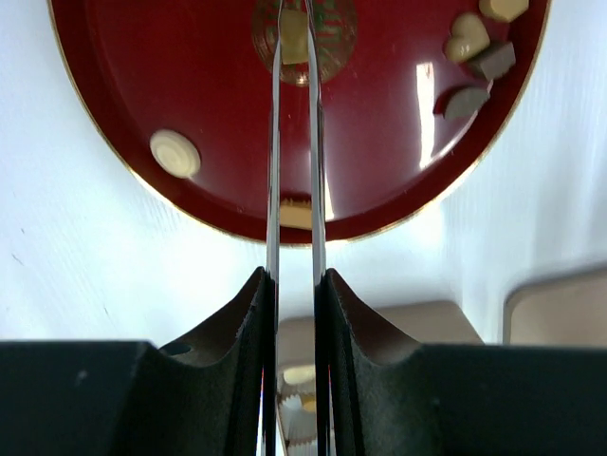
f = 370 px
Q: how much to nudge the hand left or right for the flat cream disc near (175, 153)
[cm] Count left as positive.
A: 9
Q: how far is the flat cream disc near (175, 153) in front of gripper along the direction its pointing
[cm]
A: 13
Q: How far in front of the tool tip does the cream heart near (468, 38) sit along the tool axis, ignoring sideways offset in cm?
A: 17
Q: distance left right from fingers to the cream heart near (468, 38) in cm? Positive means left.
A: -11
